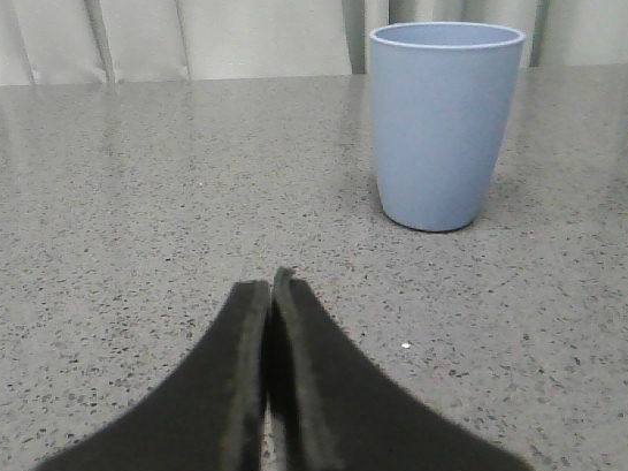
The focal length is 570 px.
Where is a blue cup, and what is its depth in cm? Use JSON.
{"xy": [443, 76], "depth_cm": 26.7}
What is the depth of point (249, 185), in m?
0.382
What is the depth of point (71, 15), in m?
0.614
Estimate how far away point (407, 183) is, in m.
0.306
